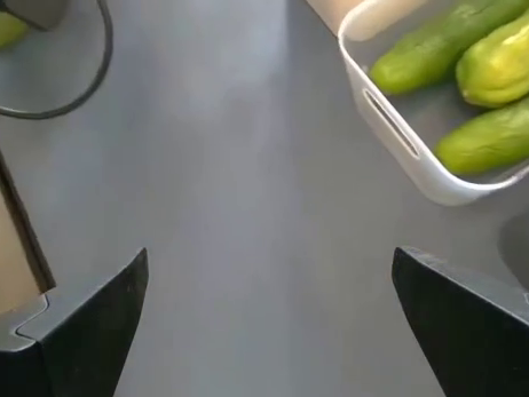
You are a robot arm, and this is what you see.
> In this wrist-cam shot, is the opaque white basket at (427, 112) on the left or the right side of the fingers?
The answer is right.
> gripper pushed 40 cm where it points... still short of the opaque white basket at (427, 112)?
No.
